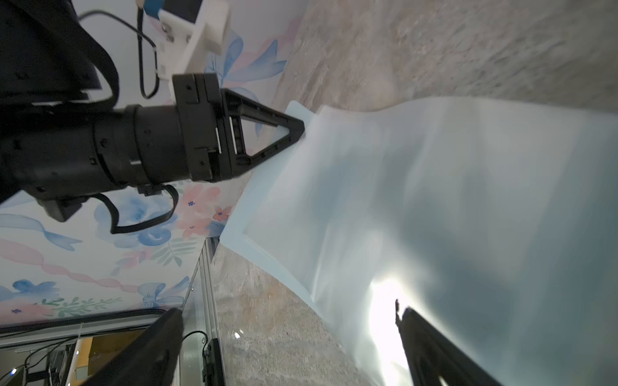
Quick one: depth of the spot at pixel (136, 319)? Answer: Roughly 559 mm.
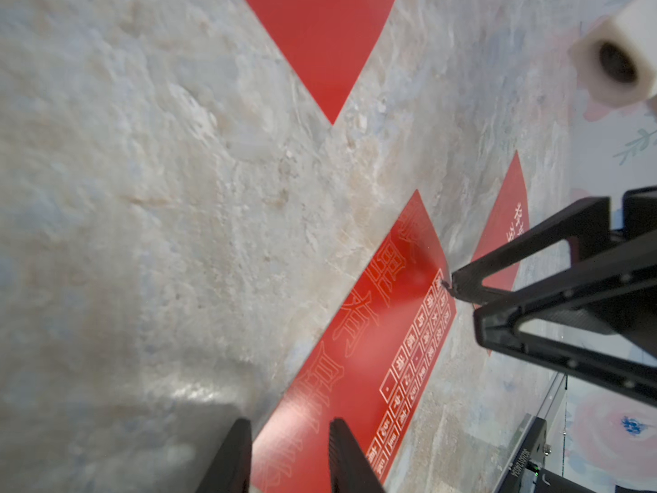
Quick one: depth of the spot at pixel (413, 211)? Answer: Roughly 167 mm.
